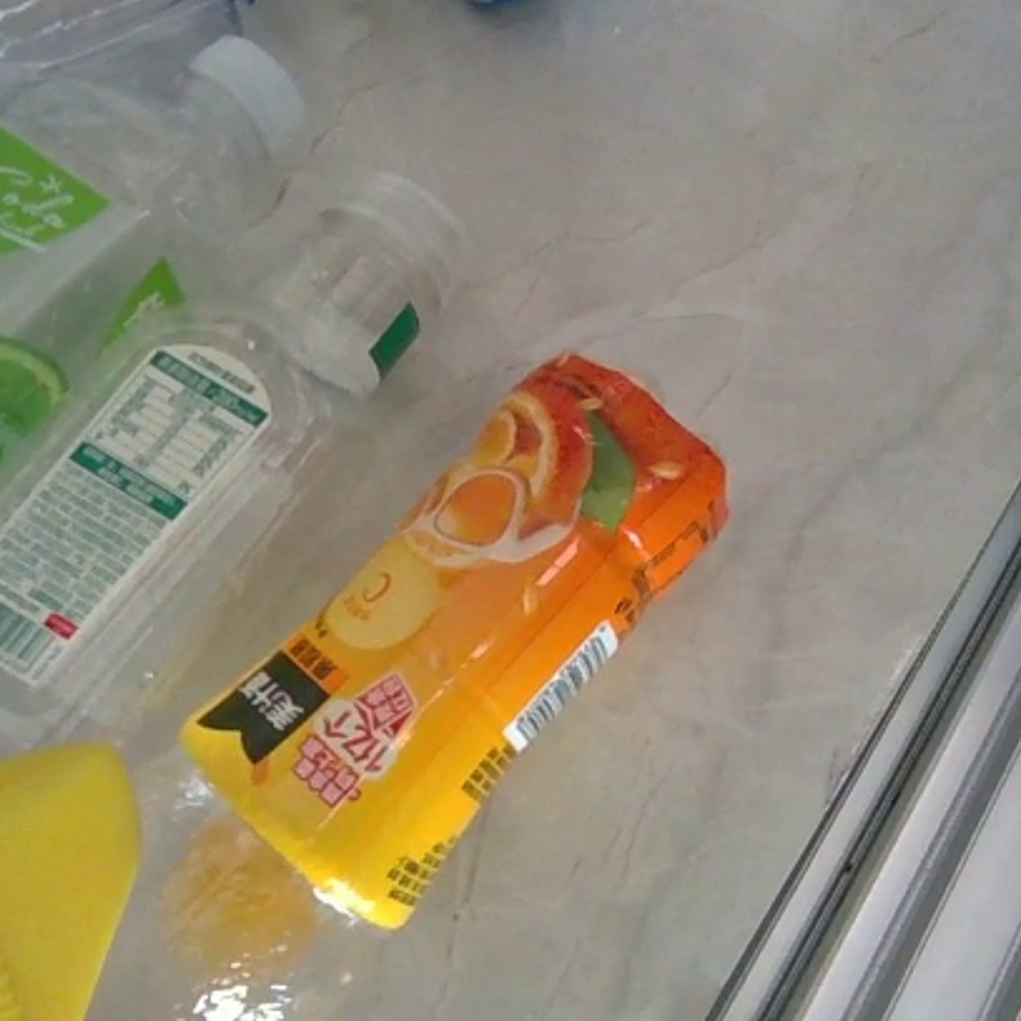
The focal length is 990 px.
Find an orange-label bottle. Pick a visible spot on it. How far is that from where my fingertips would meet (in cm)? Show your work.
Where the fingertips would meet: pixel (628, 795), depth ≈ 9.3 cm
Orange-label bottle: pixel (365, 743), depth ≈ 19.3 cm
Forward = object depth - fingertip depth = 19.3 - 9.3 = 10.0 cm
Right of the fingertips ≈ -5.1 cm
Down from the fingertips ≈ 2.8 cm
Distance = √(forward² + right² + down²) = √(10.0² + (-5.1)² + 2.8²) = 11.6 cm
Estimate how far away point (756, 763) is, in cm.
26.2
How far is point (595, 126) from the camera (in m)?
0.33
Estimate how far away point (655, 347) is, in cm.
30.5
